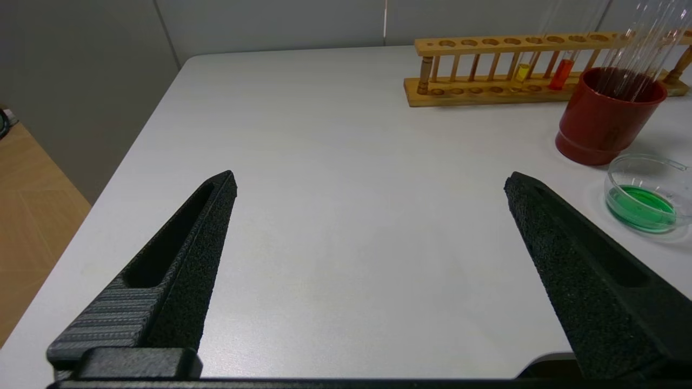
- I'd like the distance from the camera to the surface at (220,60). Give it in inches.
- About 25.0 in
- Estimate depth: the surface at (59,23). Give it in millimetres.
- About 633 mm
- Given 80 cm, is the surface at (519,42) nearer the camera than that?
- Yes
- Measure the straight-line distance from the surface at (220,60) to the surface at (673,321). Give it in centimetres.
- About 69.0 cm
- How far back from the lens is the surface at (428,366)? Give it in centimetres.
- About 26.3 cm
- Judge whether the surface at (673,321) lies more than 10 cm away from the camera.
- No
